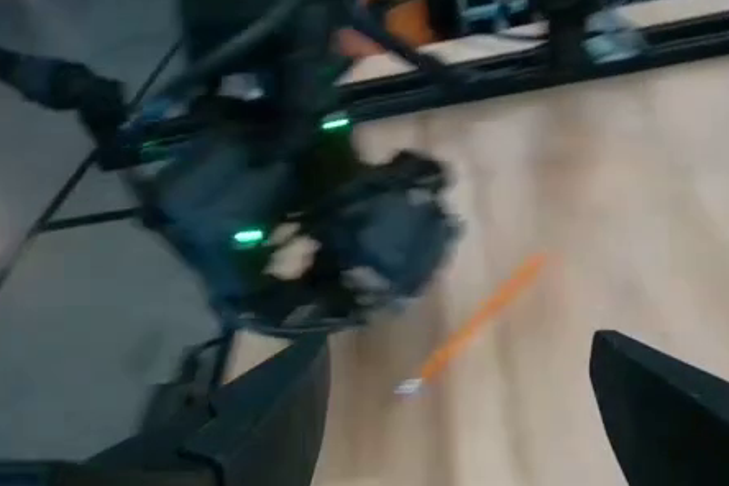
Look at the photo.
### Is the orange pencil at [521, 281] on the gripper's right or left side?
Right

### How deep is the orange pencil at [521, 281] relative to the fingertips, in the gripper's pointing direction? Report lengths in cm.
31.4 cm

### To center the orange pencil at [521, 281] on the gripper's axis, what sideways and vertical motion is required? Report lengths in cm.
Right: 8.4 cm, down: 11.5 cm

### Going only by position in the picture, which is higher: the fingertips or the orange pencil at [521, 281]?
The orange pencil at [521, 281]

